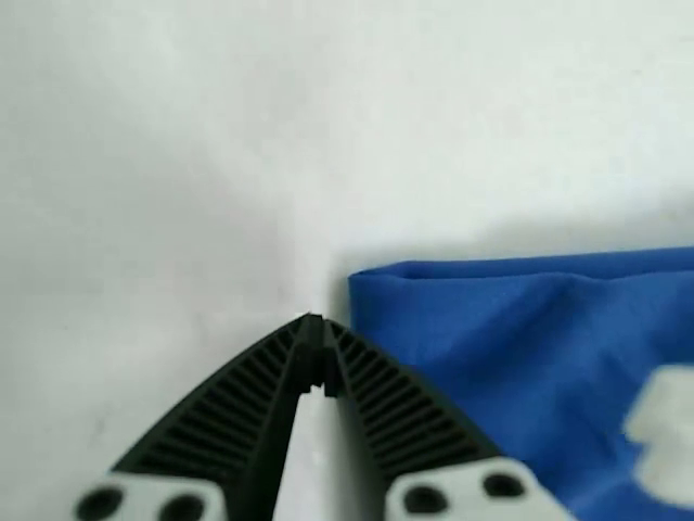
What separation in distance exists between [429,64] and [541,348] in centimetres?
8.2

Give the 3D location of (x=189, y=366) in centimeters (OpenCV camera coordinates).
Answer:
(-4.5, 3.0, 13.9)

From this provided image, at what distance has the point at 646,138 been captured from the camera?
126 millimetres

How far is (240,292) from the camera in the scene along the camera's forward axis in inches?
5.26

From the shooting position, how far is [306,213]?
0.128m

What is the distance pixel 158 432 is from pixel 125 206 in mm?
64

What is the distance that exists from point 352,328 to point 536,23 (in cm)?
8.9

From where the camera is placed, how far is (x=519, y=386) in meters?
0.139

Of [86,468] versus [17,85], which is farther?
[86,468]

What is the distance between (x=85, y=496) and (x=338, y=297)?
0.252 ft

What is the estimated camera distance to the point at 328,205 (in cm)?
12.8

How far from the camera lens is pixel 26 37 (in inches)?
4.54

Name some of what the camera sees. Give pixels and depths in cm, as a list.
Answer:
- blue shirt (521, 347): 13.7 cm

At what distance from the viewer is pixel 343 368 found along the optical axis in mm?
107

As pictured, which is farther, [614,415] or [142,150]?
[614,415]

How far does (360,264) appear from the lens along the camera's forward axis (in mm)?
132

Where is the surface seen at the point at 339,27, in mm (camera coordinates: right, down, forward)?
(-2, -55, 117)
